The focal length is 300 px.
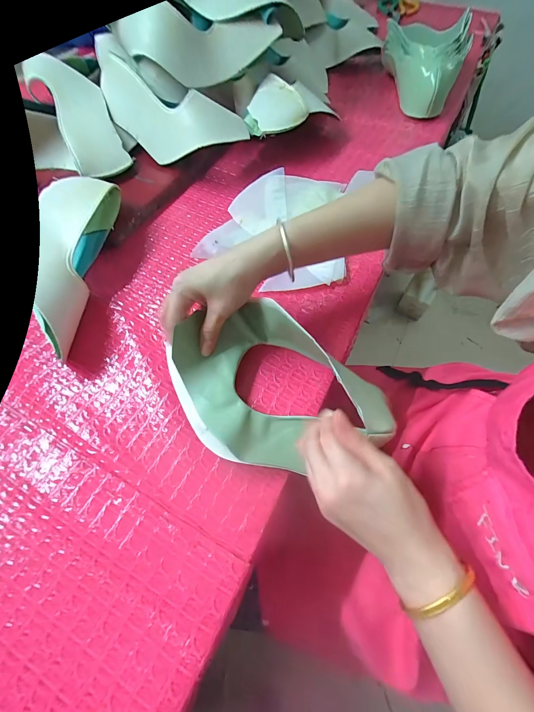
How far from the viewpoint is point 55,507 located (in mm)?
259

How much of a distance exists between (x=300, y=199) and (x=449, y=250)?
238 millimetres

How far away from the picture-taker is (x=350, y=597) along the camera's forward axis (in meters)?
0.33

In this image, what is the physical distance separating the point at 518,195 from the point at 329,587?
40.9 cm

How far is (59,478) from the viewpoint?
26.9 cm

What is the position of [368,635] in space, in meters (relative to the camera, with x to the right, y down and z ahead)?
(0.109, 0.302, 0.319)

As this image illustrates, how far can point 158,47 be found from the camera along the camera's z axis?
0.46 meters

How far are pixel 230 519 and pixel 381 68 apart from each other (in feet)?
3.00

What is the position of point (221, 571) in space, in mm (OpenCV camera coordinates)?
(-36, 172, 235)

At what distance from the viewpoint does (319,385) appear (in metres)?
0.31

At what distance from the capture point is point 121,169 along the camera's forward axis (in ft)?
1.47

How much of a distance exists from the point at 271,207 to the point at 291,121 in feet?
0.47

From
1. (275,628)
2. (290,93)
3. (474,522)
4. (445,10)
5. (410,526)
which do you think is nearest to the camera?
(410,526)

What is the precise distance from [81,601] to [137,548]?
5.2 cm

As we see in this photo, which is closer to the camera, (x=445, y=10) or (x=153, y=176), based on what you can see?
(x=153, y=176)

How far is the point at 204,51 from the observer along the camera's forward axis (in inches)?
17.48

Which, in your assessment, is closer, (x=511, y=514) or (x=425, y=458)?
(x=511, y=514)

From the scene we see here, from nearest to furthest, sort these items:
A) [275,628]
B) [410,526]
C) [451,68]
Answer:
1. [410,526]
2. [275,628]
3. [451,68]

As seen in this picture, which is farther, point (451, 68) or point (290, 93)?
point (451, 68)

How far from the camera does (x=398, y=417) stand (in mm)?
428

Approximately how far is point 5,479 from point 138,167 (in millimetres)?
451

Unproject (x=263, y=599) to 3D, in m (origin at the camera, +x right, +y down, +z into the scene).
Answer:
(-0.004, 0.276, 0.335)

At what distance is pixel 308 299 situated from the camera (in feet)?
1.18
